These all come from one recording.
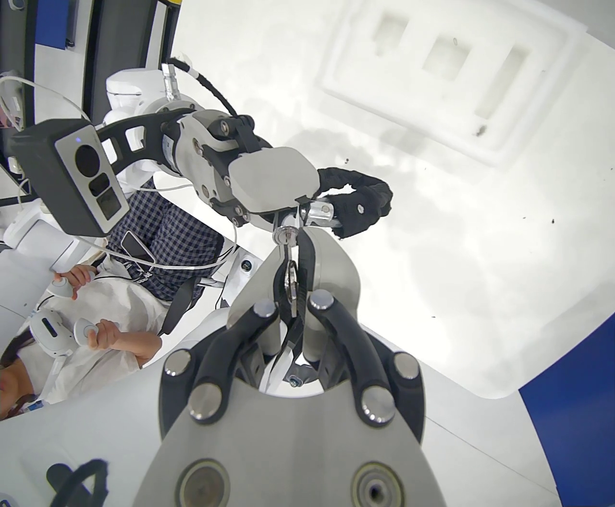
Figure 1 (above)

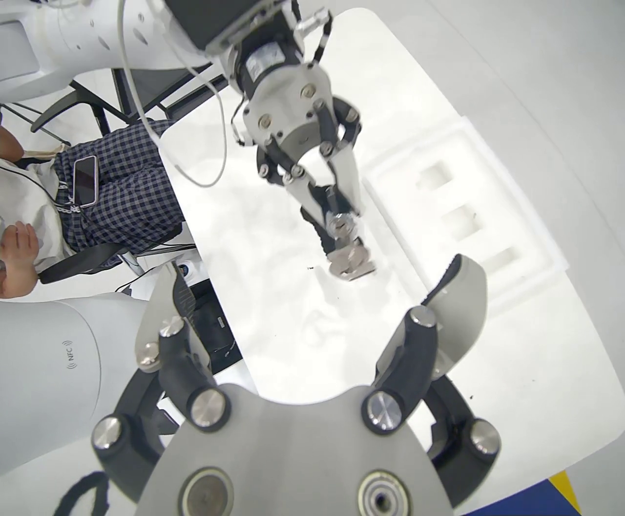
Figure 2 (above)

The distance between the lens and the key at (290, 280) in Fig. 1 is 12 centimetres.
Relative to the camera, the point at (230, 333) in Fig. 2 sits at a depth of 85 centimetres.
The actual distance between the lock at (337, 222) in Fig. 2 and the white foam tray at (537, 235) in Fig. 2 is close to 40 centimetres.
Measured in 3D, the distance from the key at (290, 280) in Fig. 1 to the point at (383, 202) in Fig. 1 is 12 centimetres.
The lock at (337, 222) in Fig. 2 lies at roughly 17 centimetres from the camera.
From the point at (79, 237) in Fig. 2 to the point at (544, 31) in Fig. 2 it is 208 centimetres.
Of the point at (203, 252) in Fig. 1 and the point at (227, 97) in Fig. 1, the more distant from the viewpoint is the point at (203, 252) in Fig. 1.
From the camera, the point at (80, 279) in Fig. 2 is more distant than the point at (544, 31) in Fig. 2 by 42 centimetres.
